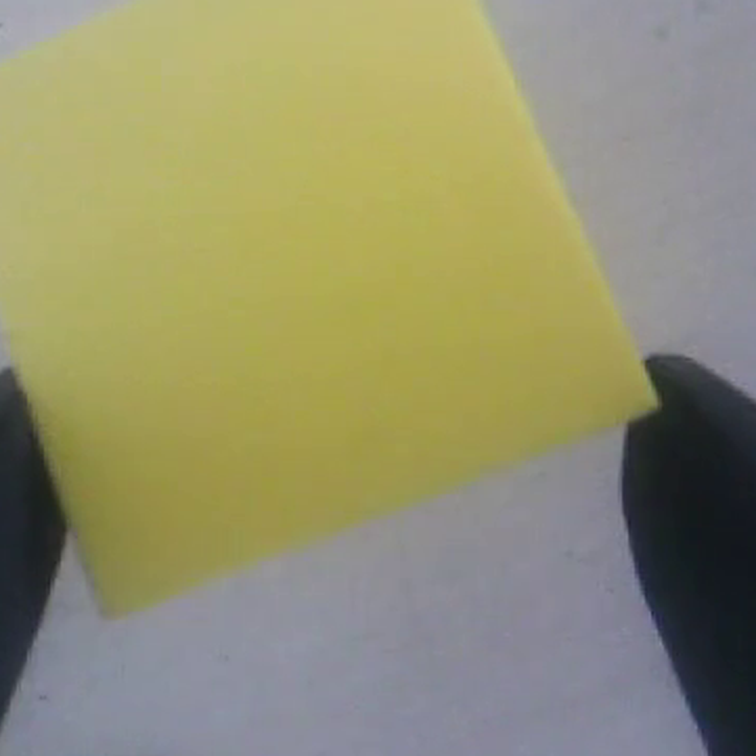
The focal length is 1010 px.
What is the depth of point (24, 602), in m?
0.108
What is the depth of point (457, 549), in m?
0.082
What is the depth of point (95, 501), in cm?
10.8
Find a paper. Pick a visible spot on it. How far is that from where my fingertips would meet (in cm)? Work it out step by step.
Where the fingertips would meet: pixel (329, 482), depth ≈ 12.1 cm
Paper: pixel (300, 298), depth ≈ 10.6 cm
Forward = object depth - fingertip depth = 10.6 - 12.1 = -1.5 cm
Right of the fingertips ≈ -0.3 cm
Down from the fingertips ≈ -2.3 cm
Distance = √(forward² + right² + down²) = √((-1.5)² + (-0.3)² + (-2.3)²) = 2.8 cm
